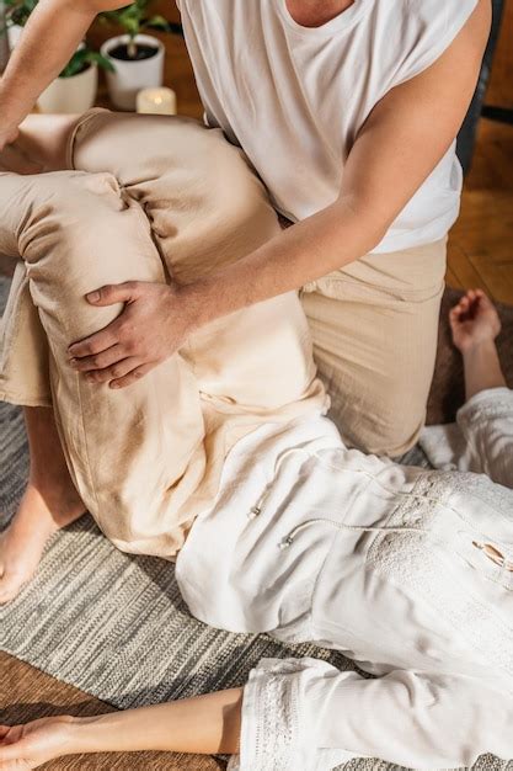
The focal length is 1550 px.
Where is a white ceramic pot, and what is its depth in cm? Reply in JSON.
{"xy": [133, 70], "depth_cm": 273.3}
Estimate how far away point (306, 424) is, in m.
1.882
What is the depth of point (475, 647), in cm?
171.4
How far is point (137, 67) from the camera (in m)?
2.725
